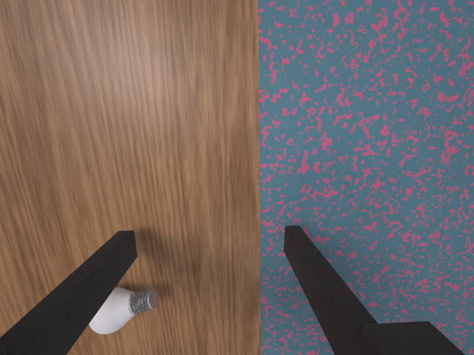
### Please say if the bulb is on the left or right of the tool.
Left

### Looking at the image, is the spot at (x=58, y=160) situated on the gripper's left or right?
Left

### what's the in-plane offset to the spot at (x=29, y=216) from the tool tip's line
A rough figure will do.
Left: 0.12 metres, then up: 0.02 metres

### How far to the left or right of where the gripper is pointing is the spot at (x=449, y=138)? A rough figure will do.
Right: 0.17 metres

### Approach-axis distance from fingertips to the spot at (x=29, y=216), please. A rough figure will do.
Roughly 0.01 metres

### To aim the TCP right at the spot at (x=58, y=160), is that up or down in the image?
Up

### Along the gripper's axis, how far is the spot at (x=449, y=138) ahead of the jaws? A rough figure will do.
Roughly 0.01 metres

